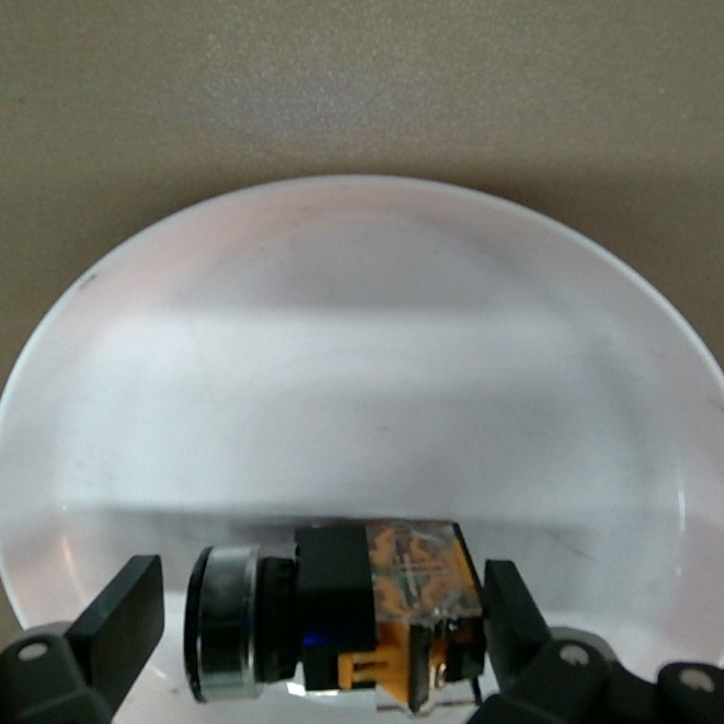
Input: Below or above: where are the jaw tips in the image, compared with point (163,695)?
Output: Above
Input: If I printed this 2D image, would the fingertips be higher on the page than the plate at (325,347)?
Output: No
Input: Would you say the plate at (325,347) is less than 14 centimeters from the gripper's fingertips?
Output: Yes
